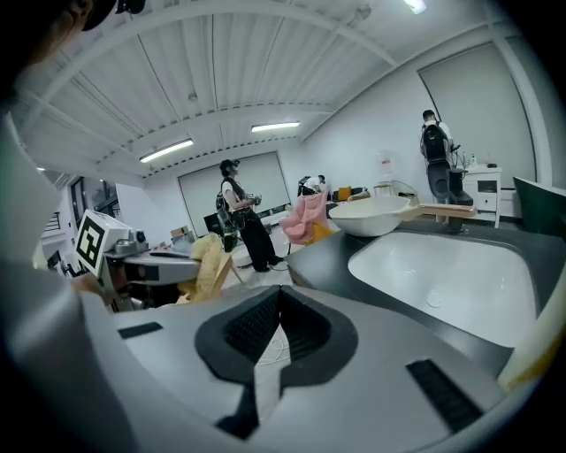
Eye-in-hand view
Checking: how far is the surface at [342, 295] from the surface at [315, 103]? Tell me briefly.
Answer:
Around 3.9 m.
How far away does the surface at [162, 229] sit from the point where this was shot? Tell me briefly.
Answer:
It's roughly 3.6 m from the lens.
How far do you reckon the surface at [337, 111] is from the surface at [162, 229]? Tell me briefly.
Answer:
About 6.3 m, straight-line.
